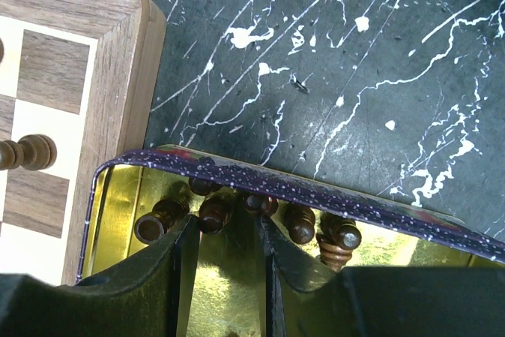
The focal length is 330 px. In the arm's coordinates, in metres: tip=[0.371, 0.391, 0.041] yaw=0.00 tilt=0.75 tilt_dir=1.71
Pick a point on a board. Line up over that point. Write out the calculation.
Board: at (4, 217)
Spot straight below the gripper: (224, 222)
Gap right in the picture ≈ -0.107 m
Gap up in the picture ≈ 0.001 m
Picture right, in the arm's axes = (cos(yaw), sin(yaw)) = (cos(0.00), sin(0.00)) = (1.000, 0.000)
Picture up, in the arm's axes = (-sin(yaw), cos(yaw)) = (0.000, 1.000)
Move = gap right × picture right + gap up × picture up = -0.107 × (1.000, 0.000) + 0.001 × (0.000, 1.000) = (-0.107, 0.001) m
Target = tip + move = (0.371, 0.391) + (-0.107, 0.001) = (0.264, 0.392) m
Distance to move = √((-0.107)² + 0.001²) = 0.107 m
Lined up before the move (within 0.02 m)? 0.107 ≥ 0.02, so no
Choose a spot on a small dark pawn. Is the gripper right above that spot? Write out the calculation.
Small dark pawn: at (260, 204)
Spot straight below the gripper: (224, 222)
Gap right in the picture ≈ 0.017 m
Gap up in the picture ≈ 0.010 m
Picture right, in the arm's axes = (cos(yaw), sin(yaw)) = (cos(0.00), sin(0.00)) = (1.000, 0.000)
Picture up, in the arm's axes = (-sin(yaw), cos(yaw)) = (0.000, 1.000)
Move = gap right × picture right + gap up × picture up = 0.017 × (1.000, 0.000) + 0.010 × (0.000, 1.000) = (0.017, 0.010) m
Target = tip + move = (0.371, 0.391) + (0.017, 0.010) = (0.388, 0.401) m
Distance to move = √(0.017² + 0.010²) = 0.01972 m
Lined up (within 0.02 m)? 0.01972 < 0.02, so yes
